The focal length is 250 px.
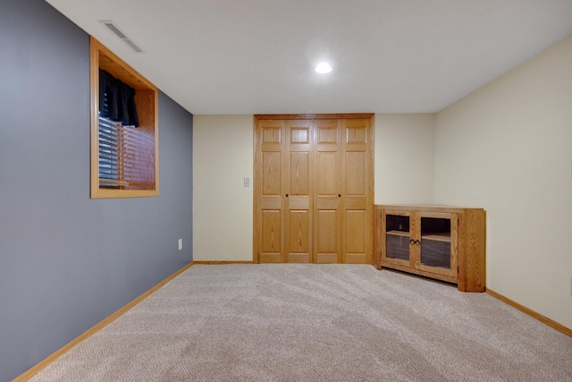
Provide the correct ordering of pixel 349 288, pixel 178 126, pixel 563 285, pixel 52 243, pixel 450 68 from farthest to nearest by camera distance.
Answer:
1. pixel 178 126
2. pixel 349 288
3. pixel 450 68
4. pixel 563 285
5. pixel 52 243

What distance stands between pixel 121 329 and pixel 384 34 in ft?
9.55

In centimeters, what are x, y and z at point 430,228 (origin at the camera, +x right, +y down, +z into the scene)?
(169, 44, 292)

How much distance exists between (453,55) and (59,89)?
9.48 feet

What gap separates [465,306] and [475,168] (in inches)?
58.6

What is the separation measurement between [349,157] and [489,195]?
5.51 feet

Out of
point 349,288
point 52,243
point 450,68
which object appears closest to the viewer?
point 52,243

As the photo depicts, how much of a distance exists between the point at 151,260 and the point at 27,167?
4.87 ft

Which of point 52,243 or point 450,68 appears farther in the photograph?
point 450,68

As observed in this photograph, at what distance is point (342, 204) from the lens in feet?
11.9

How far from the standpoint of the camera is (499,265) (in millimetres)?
2455

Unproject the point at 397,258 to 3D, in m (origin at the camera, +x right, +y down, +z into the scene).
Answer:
(1.43, 0.87, 3.20)

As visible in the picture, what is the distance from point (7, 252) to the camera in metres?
1.30

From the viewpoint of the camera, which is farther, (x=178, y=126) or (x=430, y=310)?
(x=178, y=126)

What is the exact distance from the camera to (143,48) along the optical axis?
6.39 feet

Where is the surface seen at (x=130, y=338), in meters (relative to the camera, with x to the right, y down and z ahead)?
(-1.11, 1.05, 1.77)

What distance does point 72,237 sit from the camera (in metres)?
1.68

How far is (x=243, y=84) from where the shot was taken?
2.58 m

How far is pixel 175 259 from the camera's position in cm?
314

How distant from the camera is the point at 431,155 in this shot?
3615mm

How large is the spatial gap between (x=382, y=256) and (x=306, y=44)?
8.88 feet

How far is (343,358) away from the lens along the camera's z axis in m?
1.55
